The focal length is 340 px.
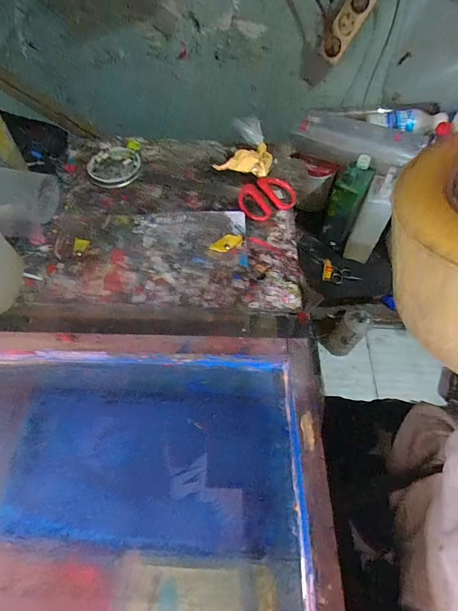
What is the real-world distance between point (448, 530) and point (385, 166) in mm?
735

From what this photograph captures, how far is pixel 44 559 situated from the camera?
33.8cm

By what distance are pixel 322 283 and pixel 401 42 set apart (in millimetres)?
557

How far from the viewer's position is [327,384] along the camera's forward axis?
108.0cm

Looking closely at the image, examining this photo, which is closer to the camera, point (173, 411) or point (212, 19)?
point (173, 411)

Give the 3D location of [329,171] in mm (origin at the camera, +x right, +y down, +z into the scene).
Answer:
(250, -332, 841)

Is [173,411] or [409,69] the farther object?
[409,69]

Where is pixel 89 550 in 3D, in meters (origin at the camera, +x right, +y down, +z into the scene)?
(-0.140, 0.247, 0.341)

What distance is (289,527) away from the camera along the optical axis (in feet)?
1.165

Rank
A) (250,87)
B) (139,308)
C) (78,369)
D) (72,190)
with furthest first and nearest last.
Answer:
1. (250,87)
2. (72,190)
3. (139,308)
4. (78,369)

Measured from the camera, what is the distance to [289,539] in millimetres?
350

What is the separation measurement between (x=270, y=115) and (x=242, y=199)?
0.707 meters

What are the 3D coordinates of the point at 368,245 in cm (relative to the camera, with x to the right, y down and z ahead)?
(34.0, -14.6, 82.4)

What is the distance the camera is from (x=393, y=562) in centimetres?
36.0

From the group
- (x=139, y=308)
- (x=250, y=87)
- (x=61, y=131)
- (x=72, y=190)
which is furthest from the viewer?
(x=250, y=87)

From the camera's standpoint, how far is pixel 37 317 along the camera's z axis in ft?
1.617

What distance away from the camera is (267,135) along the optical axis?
122.9 centimetres

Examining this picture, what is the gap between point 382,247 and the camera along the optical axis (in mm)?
816

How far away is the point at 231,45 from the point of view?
83.5 centimetres

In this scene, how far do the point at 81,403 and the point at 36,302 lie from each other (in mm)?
179

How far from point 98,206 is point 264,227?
296 millimetres

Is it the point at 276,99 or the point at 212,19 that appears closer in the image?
the point at 212,19

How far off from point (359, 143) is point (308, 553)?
0.799m
